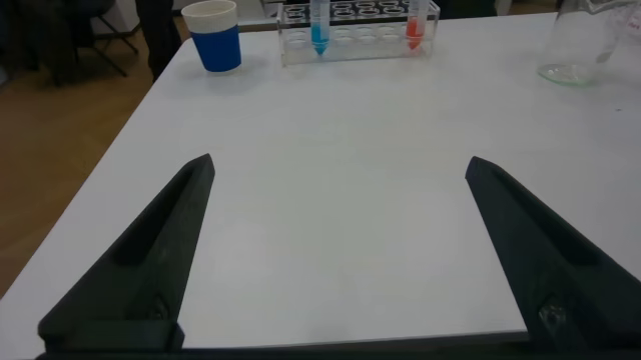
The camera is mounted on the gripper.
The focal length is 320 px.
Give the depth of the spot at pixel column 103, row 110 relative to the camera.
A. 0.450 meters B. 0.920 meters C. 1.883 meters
C. 1.883 meters
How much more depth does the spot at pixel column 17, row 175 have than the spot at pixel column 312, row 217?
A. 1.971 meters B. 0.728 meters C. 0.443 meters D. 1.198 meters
D. 1.198 meters
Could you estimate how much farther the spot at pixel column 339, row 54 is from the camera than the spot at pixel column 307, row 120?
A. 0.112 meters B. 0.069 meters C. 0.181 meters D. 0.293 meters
A. 0.112 meters
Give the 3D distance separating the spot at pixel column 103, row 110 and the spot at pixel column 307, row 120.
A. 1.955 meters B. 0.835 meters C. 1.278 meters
A. 1.955 meters
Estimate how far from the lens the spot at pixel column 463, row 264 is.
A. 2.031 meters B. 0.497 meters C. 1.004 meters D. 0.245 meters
D. 0.245 meters
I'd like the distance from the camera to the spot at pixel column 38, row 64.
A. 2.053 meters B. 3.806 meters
A. 2.053 meters
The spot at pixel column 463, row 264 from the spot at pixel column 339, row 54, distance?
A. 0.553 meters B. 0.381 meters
B. 0.381 meters
